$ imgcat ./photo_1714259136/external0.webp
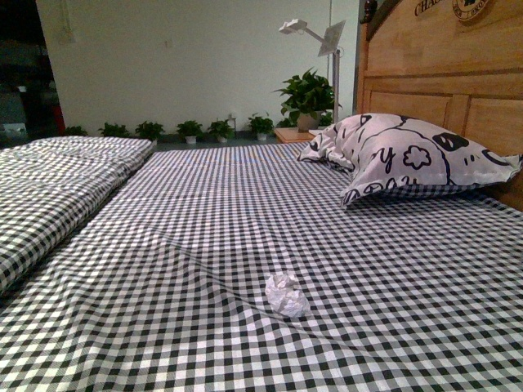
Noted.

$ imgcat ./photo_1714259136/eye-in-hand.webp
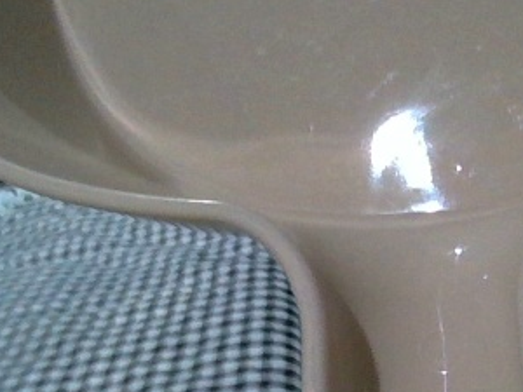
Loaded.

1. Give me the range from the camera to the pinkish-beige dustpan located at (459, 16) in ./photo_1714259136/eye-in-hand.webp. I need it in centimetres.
Approx. 15.5cm.
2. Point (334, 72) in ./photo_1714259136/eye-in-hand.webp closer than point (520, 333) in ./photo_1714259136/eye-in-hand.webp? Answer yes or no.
No.
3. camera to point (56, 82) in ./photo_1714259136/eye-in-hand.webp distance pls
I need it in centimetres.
Approx. 18.5cm.
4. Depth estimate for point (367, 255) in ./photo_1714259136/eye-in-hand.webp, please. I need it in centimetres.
Approx. 10.1cm.
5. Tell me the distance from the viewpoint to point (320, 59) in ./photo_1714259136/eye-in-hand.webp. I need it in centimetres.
Approx. 16.5cm.
